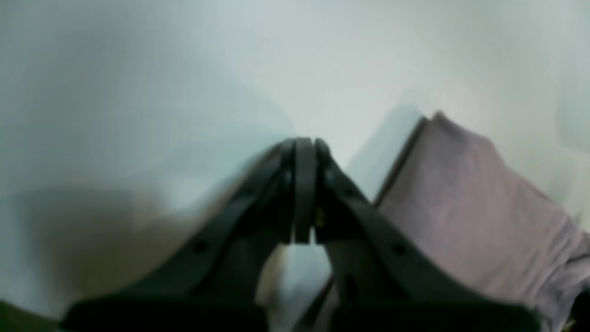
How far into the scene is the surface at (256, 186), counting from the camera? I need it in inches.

Roughly 3.5 inches.

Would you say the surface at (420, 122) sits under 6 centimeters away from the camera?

No.

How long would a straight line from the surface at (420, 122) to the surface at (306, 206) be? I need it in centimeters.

Roughly 9.0 centimeters.

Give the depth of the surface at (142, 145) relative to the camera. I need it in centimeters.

Roughly 9.4 centimeters.

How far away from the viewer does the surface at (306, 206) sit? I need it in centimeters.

Roughly 9.9 centimeters.

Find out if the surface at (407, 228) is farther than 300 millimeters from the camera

No.

